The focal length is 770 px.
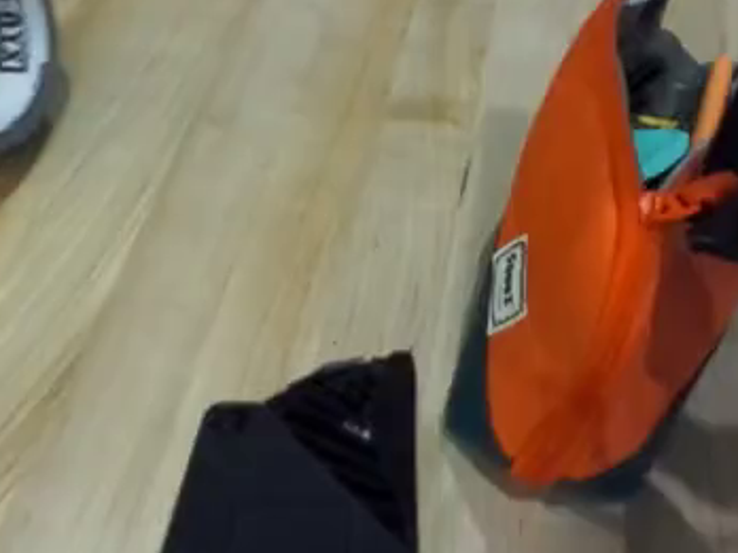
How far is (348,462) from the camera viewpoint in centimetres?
12.5

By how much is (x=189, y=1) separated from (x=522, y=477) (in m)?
0.325

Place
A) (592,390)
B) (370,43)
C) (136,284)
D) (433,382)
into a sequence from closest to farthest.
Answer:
(592,390) → (433,382) → (136,284) → (370,43)

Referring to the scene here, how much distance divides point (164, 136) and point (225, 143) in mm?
30

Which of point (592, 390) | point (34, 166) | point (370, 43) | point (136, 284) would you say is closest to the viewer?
point (592, 390)

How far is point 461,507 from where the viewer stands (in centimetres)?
28.1

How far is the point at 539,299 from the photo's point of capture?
26.3 centimetres

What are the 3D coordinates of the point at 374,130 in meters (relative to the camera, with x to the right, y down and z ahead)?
(0.003, -0.073, 0.392)

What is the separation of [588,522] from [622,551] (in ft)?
0.051

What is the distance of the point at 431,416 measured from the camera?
0.987ft

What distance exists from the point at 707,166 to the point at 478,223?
5.16 inches

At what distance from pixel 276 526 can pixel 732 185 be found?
179 mm

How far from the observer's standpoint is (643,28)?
0.342 m

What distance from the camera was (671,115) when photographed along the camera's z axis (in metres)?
0.380

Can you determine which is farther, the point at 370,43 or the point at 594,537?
the point at 370,43

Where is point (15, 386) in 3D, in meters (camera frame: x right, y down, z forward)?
(-0.135, 0.043, 0.305)

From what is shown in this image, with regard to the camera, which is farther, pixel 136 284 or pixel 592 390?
pixel 136 284

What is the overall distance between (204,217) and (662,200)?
20.6 centimetres

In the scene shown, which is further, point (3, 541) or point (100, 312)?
point (100, 312)

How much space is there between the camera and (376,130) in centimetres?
39.2

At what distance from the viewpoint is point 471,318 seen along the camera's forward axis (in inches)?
12.92

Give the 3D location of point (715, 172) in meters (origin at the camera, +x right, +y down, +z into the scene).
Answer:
(0.109, -0.033, 0.237)

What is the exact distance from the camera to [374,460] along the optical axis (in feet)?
0.415
